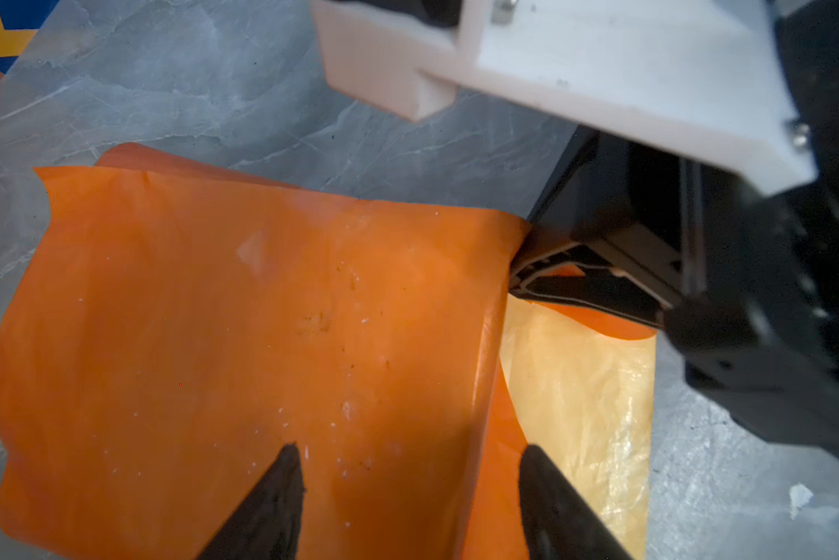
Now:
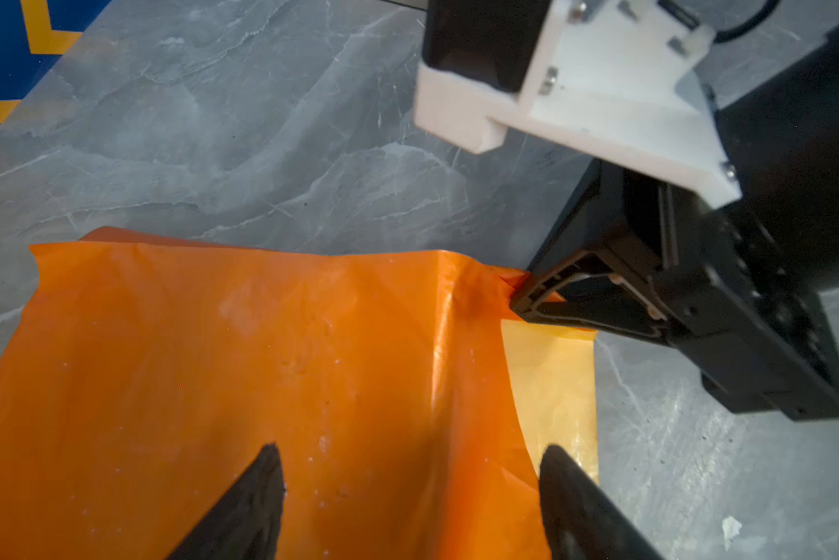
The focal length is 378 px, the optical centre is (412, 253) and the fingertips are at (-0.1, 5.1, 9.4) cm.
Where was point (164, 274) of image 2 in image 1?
[177, 208]
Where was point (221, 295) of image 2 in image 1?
[238, 235]
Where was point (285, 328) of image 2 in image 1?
[307, 278]
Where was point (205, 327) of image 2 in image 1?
[222, 269]
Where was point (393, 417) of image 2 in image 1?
[426, 389]
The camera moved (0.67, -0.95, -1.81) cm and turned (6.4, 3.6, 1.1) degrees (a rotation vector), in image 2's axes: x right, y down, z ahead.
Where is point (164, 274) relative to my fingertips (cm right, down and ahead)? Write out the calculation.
Match in image 1: (177, 208)
Lens distortion: small, but non-square pixels can throw off triangulation
Depth by eye ≈ 16.5 cm
Right of the camera = (x - centre x) * depth / focal length = (164 - 412) * 16.5 / 378 = -10.8 cm
Down from the camera = (y - centre y) * depth / focal length = (274 - 253) * 16.5 / 378 = 0.9 cm
From the fingertips = (right, down, depth) - fingertips = (-10.8, 0.9, 16.5) - (-0.1, 5.1, 9.4) = (-10.7, -4.2, 7.1) cm
If I closed now, would that point be between the fingertips? no
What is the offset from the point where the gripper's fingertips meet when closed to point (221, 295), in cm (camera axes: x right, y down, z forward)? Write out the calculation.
Match in image 1: (238, 235)
Lens distortion: small, but non-square pixels can throw off triangulation
Depth by eye ≈ 16.0 cm
Right of the camera = (x - centre x) * depth / focal length = (221 - 412) * 16.0 / 378 = -8.1 cm
Down from the camera = (y - centre y) * depth / focal length = (295 - 253) * 16.0 / 378 = 1.8 cm
From the fingertips = (right, down, depth) - fingertips = (-8.1, 1.8, 16.0) - (-0.1, 5.1, 9.4) = (-8.0, -3.3, 6.6) cm
If I closed now, would that point be between the fingertips? no
